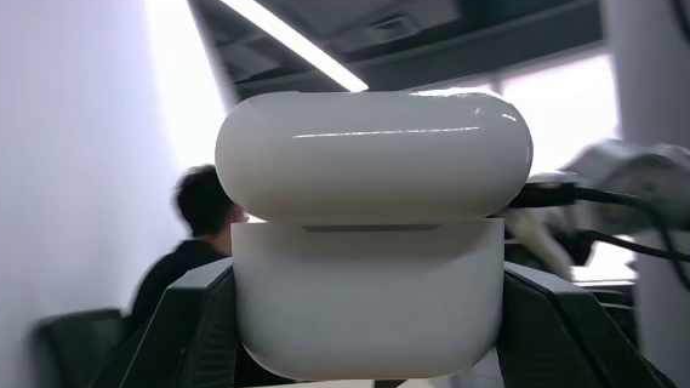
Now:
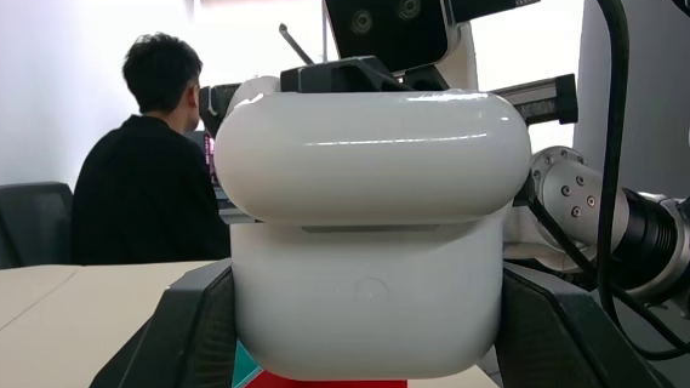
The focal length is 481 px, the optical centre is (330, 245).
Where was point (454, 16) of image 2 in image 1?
hidden
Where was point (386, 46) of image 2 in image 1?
hidden
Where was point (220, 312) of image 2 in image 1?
on the gripper
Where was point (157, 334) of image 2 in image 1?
on the gripper
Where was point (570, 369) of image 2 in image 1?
on the gripper
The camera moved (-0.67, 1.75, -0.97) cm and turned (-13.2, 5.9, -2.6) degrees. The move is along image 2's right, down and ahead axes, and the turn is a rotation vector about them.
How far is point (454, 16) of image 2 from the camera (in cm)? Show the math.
Same point in image 1: hidden, so can't triangulate
Depth by eye ≈ 16.4 cm
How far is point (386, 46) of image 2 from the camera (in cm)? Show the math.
Same point in image 1: hidden, so can't triangulate
Depth by eye ≈ 17.1 cm
